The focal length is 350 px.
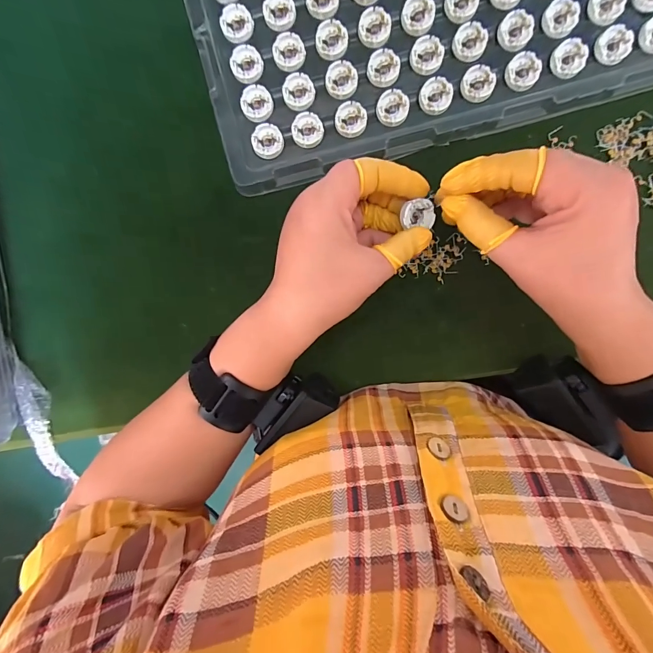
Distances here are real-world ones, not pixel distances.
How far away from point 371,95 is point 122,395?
307 mm

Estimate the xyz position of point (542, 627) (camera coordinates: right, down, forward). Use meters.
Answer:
(0.079, 0.110, 0.131)

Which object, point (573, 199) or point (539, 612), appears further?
point (573, 199)

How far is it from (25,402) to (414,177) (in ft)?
1.130

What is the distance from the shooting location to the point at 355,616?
0.138 m

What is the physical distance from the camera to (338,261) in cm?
20.3

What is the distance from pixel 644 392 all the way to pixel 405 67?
0.262 meters

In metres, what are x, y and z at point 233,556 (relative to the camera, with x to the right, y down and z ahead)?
(-0.043, 0.106, 0.166)

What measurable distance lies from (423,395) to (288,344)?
0.113 metres

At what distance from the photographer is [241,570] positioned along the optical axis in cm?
16.0

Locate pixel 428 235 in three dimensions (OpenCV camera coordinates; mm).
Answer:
(66, -59, 227)

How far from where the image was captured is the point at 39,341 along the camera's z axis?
29.0 centimetres

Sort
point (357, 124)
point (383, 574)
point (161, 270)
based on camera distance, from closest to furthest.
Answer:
point (383, 574), point (357, 124), point (161, 270)

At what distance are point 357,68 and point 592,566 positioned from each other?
31.7cm

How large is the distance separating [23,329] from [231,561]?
0.266m

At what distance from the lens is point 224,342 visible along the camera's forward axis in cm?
22.3

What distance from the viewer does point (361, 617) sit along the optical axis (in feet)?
0.455

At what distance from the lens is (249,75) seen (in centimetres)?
25.7

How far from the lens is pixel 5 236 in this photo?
11.34 inches

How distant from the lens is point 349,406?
241mm

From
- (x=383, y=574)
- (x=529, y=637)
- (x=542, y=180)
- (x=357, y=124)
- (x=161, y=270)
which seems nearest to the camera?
(x=529, y=637)

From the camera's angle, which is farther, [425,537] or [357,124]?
[357,124]

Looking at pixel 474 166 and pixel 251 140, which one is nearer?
pixel 474 166
